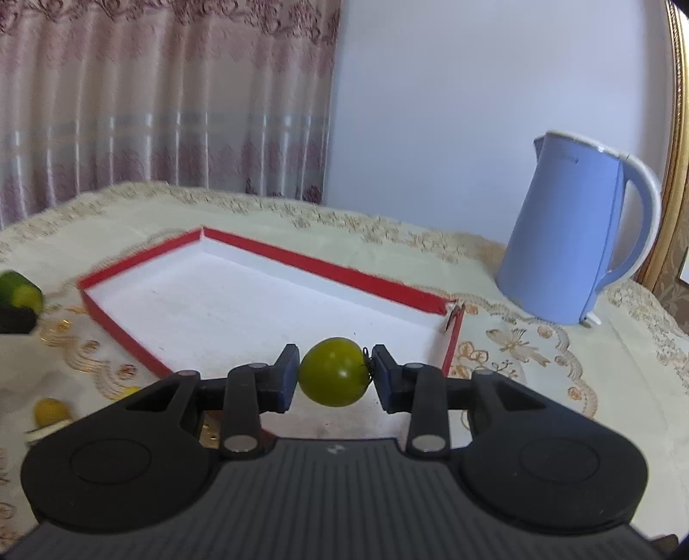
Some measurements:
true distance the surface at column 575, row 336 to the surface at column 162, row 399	42.1 centimetres
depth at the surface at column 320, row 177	137.1 centimetres
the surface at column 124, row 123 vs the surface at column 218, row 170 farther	the surface at column 218, row 170
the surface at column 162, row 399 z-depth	7.4 centimetres
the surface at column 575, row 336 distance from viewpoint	30.9 centimetres
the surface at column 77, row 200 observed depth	56.3 centimetres
